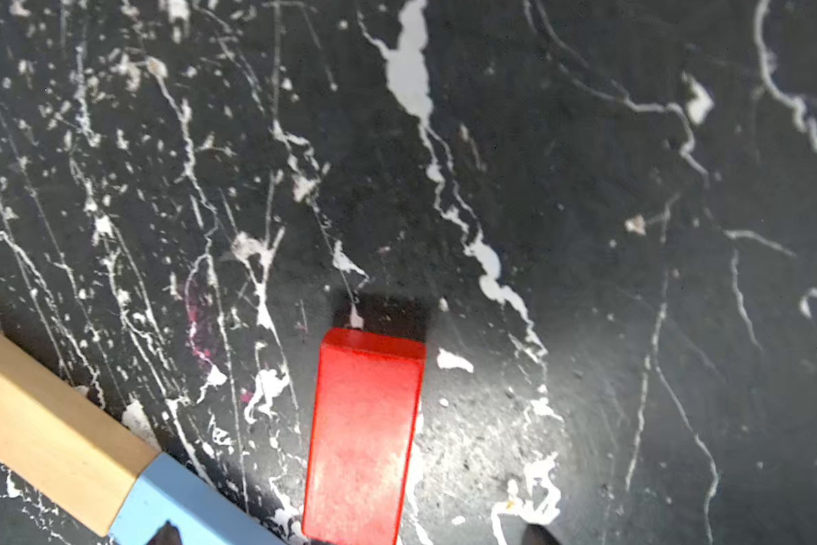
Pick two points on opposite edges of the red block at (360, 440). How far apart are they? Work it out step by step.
Physical size ≈ 2.7 cm
Opposite edges: (312, 433), (409, 448)
Apparent size = √((409 - 312)² + (448 - 433)²) = 98 px
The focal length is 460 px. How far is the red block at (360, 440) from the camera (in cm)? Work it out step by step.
Depth = focal length · physical size / apparent size = 460 · 2.7 / 98 = 12.7 cm
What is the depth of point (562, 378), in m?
0.14
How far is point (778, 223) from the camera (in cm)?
11.7
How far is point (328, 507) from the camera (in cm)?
13.4
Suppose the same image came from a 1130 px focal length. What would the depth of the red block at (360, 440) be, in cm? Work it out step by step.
Depth = focal length · physical size / apparent size = 1130 · 2.7 / 98 = 31.1 cm
